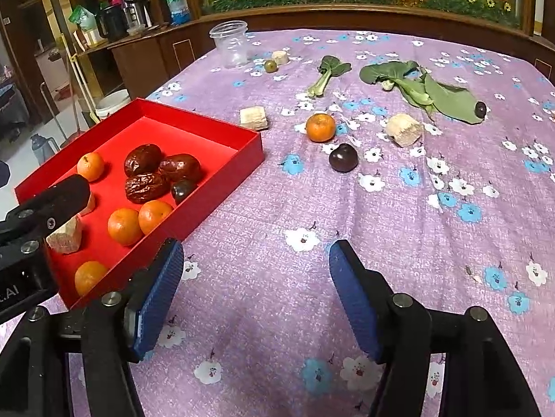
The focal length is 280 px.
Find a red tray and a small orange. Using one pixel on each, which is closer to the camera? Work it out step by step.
Red tray: pixel (192, 134), depth ~ 34.7 cm
Small orange: pixel (321, 126), depth ~ 28.8 cm
Depths: 28.8 < 34.7
Closer to the camera: small orange
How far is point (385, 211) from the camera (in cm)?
21.5
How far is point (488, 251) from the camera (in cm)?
15.9
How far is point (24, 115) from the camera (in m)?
2.816
